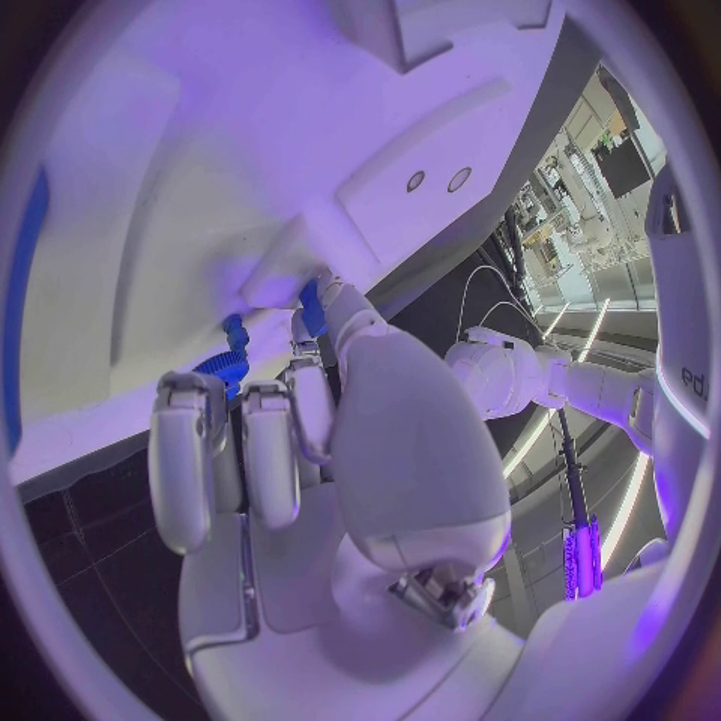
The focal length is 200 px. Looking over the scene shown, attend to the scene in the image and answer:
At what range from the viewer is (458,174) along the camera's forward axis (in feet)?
0.353

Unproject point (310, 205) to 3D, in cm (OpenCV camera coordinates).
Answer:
(-2.0, -5.7, 8.2)

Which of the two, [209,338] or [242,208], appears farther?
[209,338]

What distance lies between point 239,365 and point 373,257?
0.443 feet

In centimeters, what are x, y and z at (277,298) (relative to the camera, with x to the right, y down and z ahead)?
(-4.7, -3.1, 11.7)

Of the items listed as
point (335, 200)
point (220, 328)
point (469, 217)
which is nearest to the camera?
point (335, 200)

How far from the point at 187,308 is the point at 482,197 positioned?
0.932 feet

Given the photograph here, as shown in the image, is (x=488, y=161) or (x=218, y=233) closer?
(x=218, y=233)

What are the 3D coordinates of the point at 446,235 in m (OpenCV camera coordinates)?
(0.126, -0.135, 0.237)

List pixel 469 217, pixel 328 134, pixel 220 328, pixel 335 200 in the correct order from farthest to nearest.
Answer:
pixel 469 217
pixel 220 328
pixel 335 200
pixel 328 134

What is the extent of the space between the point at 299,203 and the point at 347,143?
0.029 m

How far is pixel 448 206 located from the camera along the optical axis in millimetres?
149

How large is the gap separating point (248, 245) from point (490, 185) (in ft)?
0.781

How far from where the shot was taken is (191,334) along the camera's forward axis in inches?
3.78

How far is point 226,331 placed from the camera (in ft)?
0.379

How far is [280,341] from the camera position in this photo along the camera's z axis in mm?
208

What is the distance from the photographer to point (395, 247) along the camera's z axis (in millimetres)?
165

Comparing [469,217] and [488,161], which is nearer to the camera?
[488,161]

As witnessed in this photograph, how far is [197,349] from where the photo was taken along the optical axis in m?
0.111

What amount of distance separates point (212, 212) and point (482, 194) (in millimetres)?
250

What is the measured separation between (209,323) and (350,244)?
3.91 inches

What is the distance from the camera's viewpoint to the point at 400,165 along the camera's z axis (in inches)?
3.12

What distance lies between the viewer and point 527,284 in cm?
50.4
